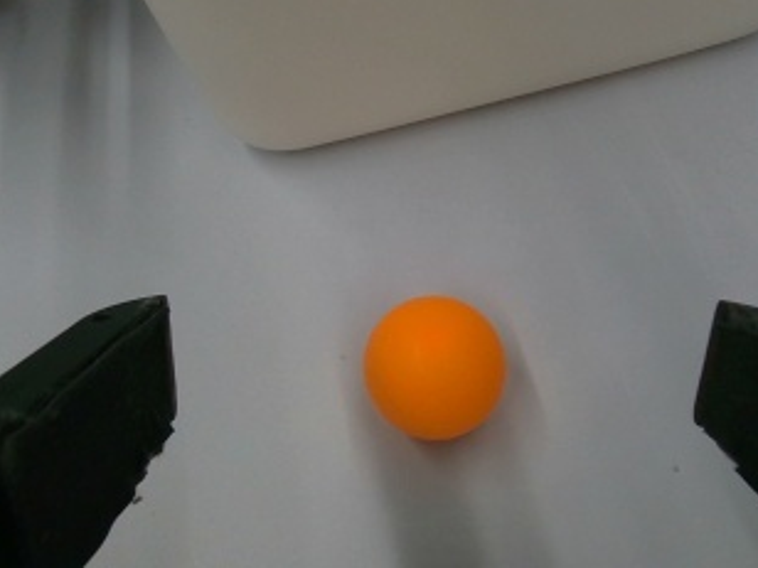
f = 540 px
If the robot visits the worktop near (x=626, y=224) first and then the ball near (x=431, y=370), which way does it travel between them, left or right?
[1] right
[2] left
2
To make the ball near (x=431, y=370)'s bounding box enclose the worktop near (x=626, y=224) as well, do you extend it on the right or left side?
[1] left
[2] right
2
